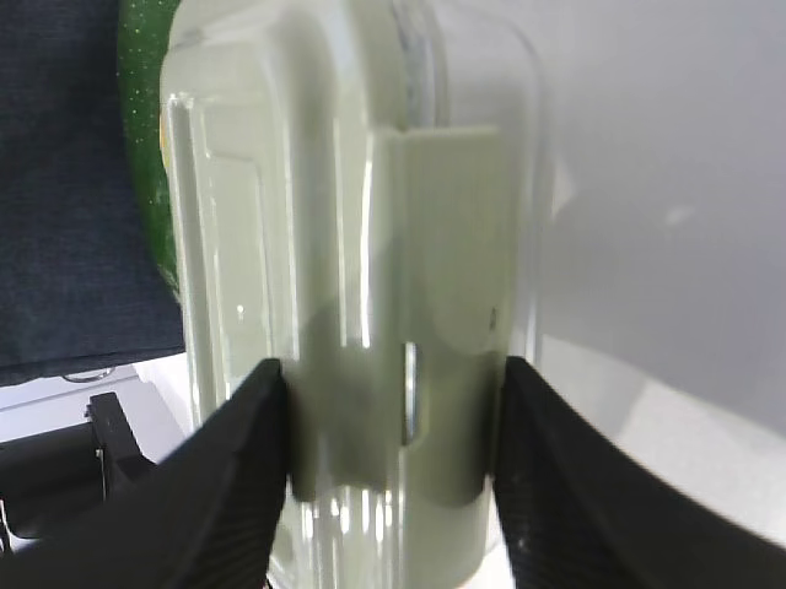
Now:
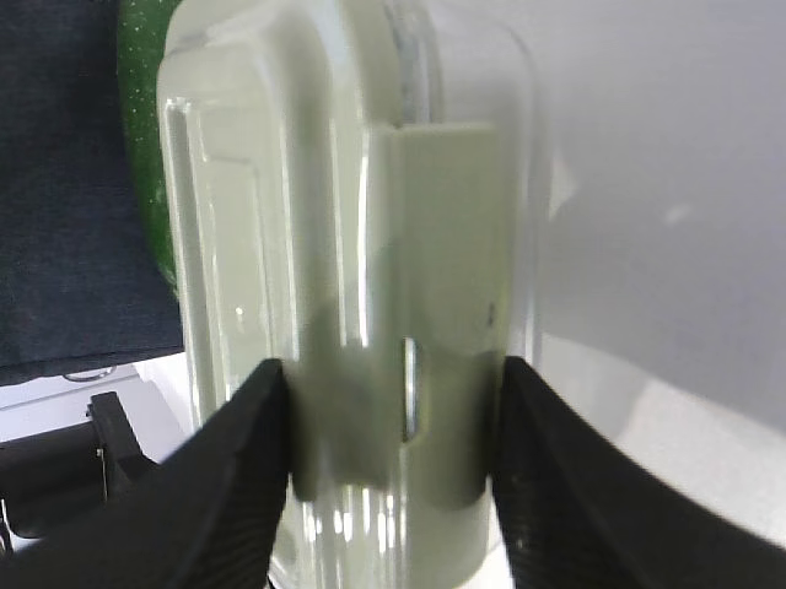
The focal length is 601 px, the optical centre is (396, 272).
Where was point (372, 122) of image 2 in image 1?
[376, 125]
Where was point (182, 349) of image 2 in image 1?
[182, 349]
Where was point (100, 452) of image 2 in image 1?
[99, 452]
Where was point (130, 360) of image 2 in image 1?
[130, 360]
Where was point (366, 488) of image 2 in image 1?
[365, 489]
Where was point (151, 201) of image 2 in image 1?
[151, 202]
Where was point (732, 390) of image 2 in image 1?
[730, 392]
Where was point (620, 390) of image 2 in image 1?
[619, 392]
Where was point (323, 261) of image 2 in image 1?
[326, 264]
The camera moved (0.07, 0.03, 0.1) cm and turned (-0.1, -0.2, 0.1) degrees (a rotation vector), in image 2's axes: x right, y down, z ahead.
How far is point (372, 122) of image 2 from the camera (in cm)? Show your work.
Match in image 1: (376, 125)
Lens distortion: small
Corrected for the turn = (376, 125) rotated by (0.1, 0.2, -0.1) degrees = (378, 124)
Parallax in x = 378 - 372 = 6 px, too small to triangulate
Depth by eye: about 8.8 cm
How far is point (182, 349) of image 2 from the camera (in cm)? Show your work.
Match in image 1: (182, 349)
Lens distortion: small
Corrected for the turn = (182, 349) rotated by (0.1, 0.2, -0.1) degrees = (185, 348)
Parallax in x = 185 - 182 = 3 px, too small to triangulate
Depth by eye: about 35.3 cm
